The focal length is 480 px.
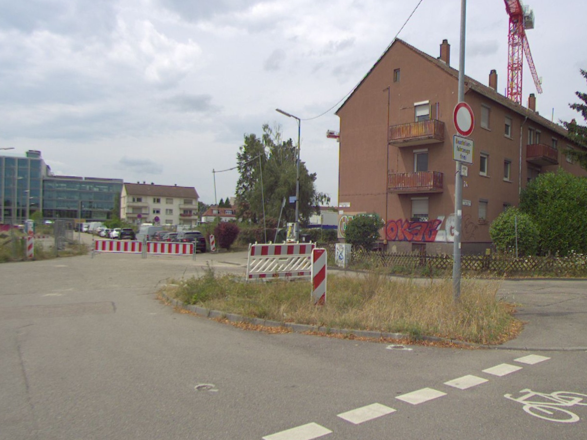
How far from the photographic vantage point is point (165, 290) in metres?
11.7

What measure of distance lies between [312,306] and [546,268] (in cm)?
1173

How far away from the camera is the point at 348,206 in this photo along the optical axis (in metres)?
32.4

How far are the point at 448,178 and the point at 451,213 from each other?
6.39 ft

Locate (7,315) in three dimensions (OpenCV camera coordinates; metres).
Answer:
(-5.24, 1.69, 9.38)

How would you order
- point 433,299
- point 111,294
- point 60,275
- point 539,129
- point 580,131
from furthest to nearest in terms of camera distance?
point 539,129 → point 580,131 → point 60,275 → point 111,294 → point 433,299

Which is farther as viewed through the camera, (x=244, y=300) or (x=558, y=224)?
(x=558, y=224)

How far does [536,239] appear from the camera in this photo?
2315 centimetres

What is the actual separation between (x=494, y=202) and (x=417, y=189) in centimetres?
539

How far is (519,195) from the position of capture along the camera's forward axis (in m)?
31.4

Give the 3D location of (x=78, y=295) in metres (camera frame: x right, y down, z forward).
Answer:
(-5.05, 1.74, 11.90)

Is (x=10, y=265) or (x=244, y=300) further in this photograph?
(x=10, y=265)

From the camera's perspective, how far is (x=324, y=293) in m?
10.5

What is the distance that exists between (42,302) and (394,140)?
71.4 ft

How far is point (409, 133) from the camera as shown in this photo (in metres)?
27.7

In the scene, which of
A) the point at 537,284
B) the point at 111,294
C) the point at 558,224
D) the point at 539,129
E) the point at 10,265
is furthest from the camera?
the point at 539,129

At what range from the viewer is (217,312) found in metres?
8.90

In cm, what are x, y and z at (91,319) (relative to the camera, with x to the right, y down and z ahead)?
(-348, 168, 875)

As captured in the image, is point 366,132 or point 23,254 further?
point 366,132

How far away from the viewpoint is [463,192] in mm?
26247

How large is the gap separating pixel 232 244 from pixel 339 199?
1227 cm

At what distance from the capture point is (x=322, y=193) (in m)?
54.6

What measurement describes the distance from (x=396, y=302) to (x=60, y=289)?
9548mm
